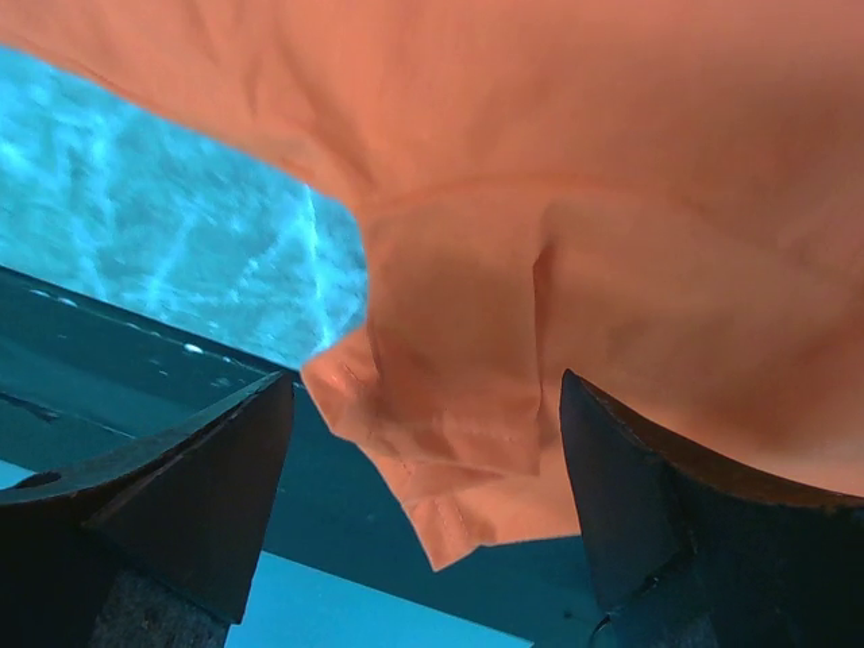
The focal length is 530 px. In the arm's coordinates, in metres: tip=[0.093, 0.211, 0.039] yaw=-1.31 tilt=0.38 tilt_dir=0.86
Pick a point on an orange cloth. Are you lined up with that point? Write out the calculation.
Orange cloth: pixel (610, 189)
Spot straight below the gripper: (446, 334)
Error right in the image ≈ 0.043 m
Error up in the image ≈ 0.050 m
Image right, in the arm's axes = (cos(yaw), sin(yaw)) = (cos(-1.31), sin(-1.31)) = (0.258, -0.966)
Image up, in the arm's axes = (-sin(yaw), cos(yaw)) = (0.966, 0.258)
Move = error right * image right + error up * image up = 0.043 * (0.258, -0.966) + 0.050 * (0.966, 0.258) = (0.059, -0.029) m
Target = tip + move = (0.093, 0.211) + (0.059, -0.029) = (0.152, 0.182) m
Distance to move = sqrt(0.059^2 + (-0.029)^2) = 0.066 m
Lined up (within 0.02 m)? 0.066 >= 0.02, so no
